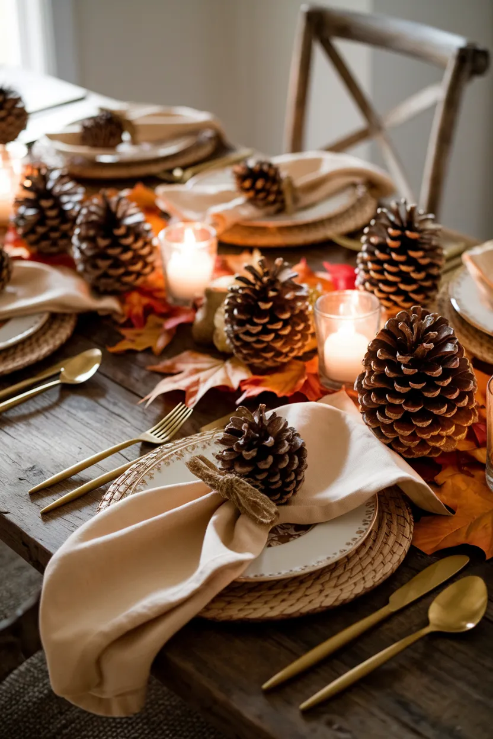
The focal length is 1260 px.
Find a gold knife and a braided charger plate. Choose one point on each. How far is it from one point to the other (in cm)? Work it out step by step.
Gold knife: pixel (375, 617), depth ≈ 114.4 cm
Braided charger plate: pixel (306, 584), depth ≈ 117.5 cm
Offset across the image ≈ 6.6 cm
Depth offset = 117.5 − 114.4 = 3.1 cm
Distance = √(offset across the image² + depth offset²) = √(6.6² + 3.1²) = 7.3 cm
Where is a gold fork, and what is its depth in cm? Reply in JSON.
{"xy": [111, 450], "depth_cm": 138.2}
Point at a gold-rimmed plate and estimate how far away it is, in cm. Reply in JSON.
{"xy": [282, 539], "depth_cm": 122.1}
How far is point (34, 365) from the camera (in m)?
1.581
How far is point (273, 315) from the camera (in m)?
1.480
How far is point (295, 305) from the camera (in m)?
1.486
